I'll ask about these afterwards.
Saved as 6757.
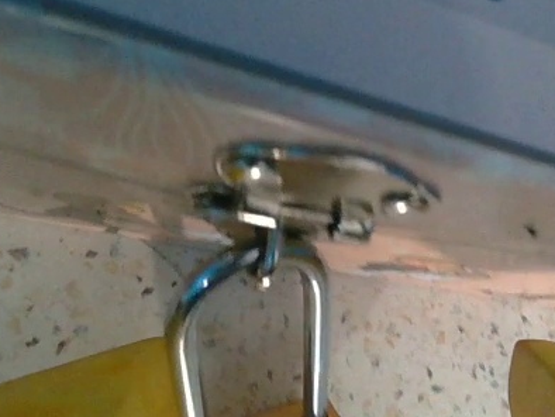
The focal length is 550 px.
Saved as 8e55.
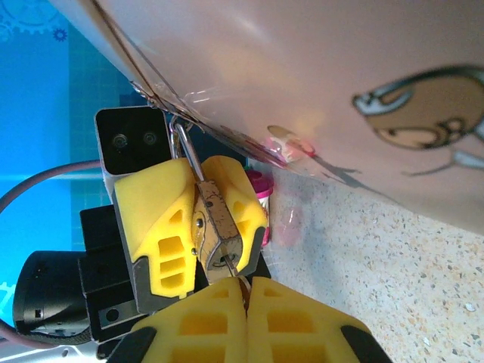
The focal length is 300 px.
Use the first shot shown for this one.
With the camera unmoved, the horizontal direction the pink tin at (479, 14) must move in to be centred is left.
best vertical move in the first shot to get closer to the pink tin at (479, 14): up
